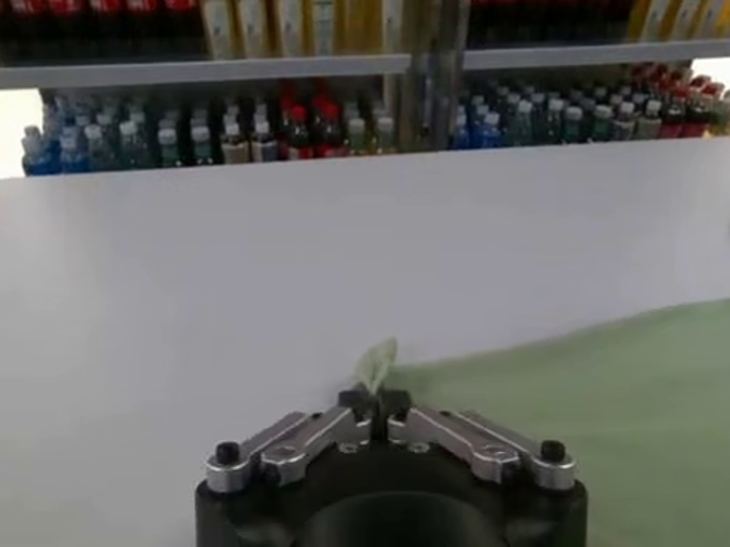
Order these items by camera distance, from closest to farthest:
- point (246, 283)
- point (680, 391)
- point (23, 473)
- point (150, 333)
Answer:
point (23, 473) → point (680, 391) → point (150, 333) → point (246, 283)

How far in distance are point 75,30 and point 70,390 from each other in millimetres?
995

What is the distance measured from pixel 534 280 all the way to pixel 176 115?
42.79 inches

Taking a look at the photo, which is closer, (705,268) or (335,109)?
(705,268)

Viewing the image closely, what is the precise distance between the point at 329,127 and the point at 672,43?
82.2cm

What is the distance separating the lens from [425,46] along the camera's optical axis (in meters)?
1.027

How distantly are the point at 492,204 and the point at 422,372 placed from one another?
0.183 meters

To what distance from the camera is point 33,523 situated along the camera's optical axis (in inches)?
6.90

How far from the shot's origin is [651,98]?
1.298m

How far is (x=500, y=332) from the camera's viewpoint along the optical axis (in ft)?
0.878

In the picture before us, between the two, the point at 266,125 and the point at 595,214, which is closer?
the point at 595,214

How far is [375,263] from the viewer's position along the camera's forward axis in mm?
314

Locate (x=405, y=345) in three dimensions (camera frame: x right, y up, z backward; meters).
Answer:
(0.021, -0.038, -0.257)

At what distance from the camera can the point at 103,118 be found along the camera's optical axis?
1081 millimetres

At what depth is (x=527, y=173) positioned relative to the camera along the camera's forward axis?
424 mm

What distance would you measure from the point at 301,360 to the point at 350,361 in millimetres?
25

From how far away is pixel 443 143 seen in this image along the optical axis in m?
1.094

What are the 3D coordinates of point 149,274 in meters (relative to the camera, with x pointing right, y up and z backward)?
(-0.134, 0.000, -0.298)

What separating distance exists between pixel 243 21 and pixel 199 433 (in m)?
0.987

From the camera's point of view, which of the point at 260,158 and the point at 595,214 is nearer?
the point at 595,214

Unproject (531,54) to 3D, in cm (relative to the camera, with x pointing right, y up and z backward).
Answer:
(37.1, 48.9, -111.5)

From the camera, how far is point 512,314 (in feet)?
0.915

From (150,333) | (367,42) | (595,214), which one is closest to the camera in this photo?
(150,333)
